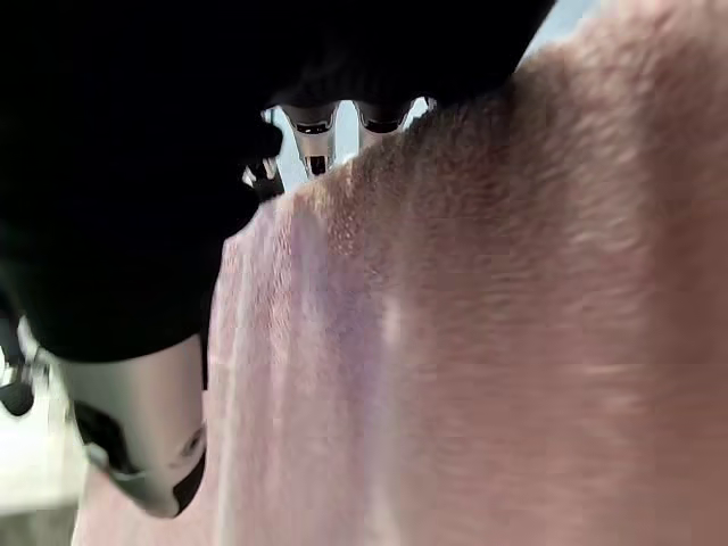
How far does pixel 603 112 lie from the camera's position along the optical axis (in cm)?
9.2

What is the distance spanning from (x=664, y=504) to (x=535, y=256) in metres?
0.064

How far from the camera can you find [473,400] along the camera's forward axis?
4.28 inches

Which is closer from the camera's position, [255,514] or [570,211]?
[570,211]

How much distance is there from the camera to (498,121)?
0.115m

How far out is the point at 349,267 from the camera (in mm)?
146

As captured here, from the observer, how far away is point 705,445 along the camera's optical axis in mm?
76

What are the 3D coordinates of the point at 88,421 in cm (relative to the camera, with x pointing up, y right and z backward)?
(-3.3, -6.6, -9.2)

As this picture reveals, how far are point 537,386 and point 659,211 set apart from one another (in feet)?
0.170

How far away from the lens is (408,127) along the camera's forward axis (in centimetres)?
11.7

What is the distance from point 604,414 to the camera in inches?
3.55

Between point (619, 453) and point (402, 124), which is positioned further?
point (402, 124)

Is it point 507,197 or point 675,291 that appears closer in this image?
point 675,291

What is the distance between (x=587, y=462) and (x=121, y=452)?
0.119m

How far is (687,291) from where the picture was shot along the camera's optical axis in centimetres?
8.1

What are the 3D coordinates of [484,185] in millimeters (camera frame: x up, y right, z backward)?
(35, 45, -118)

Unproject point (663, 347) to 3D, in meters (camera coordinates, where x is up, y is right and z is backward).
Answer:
(-0.013, 0.075, -0.084)

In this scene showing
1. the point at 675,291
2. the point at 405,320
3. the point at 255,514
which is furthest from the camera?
the point at 255,514

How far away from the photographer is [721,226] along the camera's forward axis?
0.213 ft

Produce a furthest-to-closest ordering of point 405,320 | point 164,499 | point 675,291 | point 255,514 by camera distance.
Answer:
point 255,514 → point 405,320 → point 164,499 → point 675,291

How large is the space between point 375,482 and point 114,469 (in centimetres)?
8.6

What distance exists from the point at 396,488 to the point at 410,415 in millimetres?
27

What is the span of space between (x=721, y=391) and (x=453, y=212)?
0.082 metres
